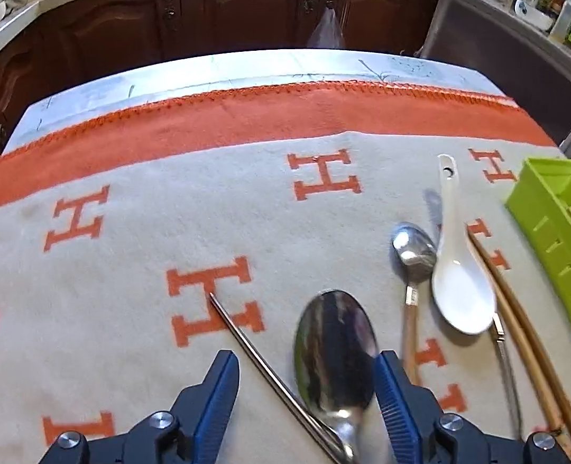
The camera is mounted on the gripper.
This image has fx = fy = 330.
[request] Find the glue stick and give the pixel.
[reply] I don't see the glue stick anywhere in the frame.
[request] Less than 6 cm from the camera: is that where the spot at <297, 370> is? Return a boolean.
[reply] False
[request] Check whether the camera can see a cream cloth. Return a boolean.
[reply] True
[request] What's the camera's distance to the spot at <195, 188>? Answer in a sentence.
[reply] In camera coordinates, the spot at <195, 188> has a depth of 20.8 cm.
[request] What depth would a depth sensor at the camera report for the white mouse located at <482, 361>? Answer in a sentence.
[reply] There isn't a white mouse in this view.
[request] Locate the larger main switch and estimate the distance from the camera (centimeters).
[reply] I can't see the larger main switch here.
